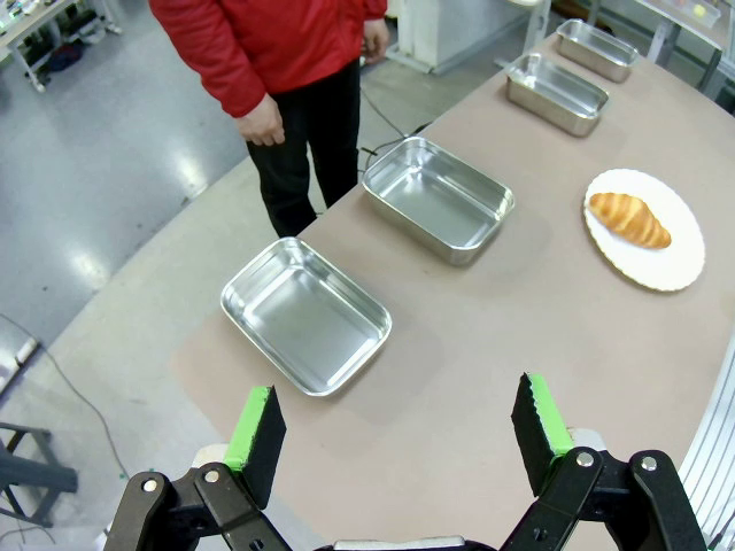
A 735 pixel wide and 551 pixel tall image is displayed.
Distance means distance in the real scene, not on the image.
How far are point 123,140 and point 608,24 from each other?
371.0 centimetres

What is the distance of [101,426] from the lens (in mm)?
1325

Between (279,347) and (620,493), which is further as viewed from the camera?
(279,347)

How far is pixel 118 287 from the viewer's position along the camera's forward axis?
161.7 centimetres

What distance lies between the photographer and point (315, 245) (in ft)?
1.849

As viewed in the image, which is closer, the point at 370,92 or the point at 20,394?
the point at 20,394

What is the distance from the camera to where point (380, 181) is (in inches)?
22.64

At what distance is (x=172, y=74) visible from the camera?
236.6 cm

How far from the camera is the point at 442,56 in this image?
6.576 feet

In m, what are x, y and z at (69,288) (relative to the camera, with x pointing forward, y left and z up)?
(1.630, 1.419, -0.034)

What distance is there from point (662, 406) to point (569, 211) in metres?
0.312

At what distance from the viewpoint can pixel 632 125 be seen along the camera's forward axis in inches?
26.00

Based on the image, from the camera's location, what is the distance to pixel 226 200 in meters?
1.789

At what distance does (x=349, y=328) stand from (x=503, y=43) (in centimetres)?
251.9

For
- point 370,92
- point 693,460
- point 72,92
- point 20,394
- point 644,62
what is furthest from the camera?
point 72,92

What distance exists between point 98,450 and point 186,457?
408mm

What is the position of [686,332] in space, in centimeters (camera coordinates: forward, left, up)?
(46.5, -44.9, -7.2)

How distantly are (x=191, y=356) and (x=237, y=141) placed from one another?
67.79 inches

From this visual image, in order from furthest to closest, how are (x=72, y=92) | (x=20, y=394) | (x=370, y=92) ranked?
(x=72, y=92), (x=370, y=92), (x=20, y=394)

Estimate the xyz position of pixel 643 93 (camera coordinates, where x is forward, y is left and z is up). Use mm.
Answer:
(714, -610, 416)

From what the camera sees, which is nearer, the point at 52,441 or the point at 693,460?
the point at 693,460

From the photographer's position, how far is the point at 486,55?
7.174 feet

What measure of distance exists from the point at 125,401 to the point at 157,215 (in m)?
0.876
